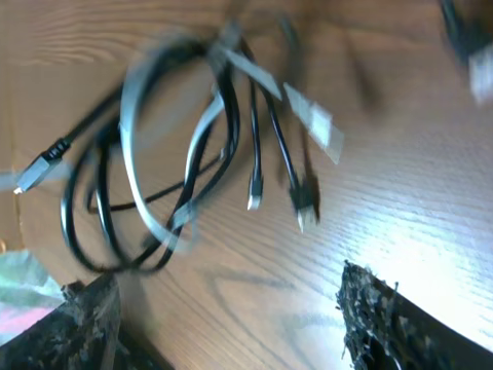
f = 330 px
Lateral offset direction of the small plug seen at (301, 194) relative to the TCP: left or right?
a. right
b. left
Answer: a
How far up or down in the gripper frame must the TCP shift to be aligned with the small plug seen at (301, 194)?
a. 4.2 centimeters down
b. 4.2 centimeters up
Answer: a
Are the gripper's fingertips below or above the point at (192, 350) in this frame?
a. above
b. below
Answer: a
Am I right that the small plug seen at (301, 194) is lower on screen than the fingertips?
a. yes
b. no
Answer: b
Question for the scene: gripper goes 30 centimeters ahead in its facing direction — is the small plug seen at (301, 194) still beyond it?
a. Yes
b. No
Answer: b
